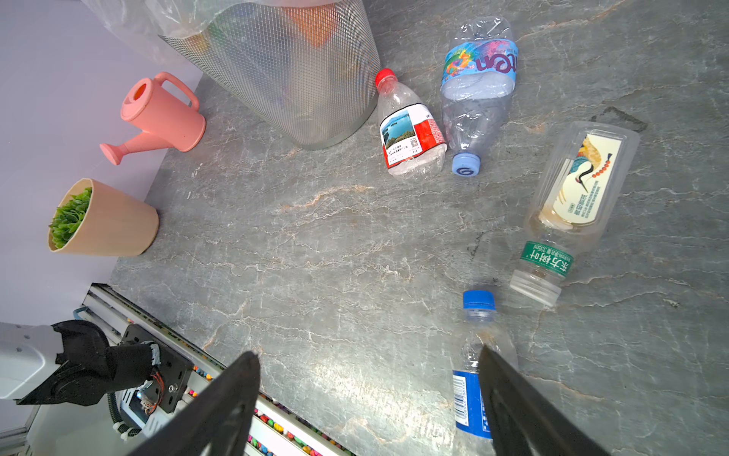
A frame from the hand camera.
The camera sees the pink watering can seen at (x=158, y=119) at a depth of 517mm.
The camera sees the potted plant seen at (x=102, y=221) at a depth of 463mm.
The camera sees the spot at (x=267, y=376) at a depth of 358mm.
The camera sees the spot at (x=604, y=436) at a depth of 220mm.
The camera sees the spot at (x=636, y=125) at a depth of 277mm.
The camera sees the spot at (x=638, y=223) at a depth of 253mm.
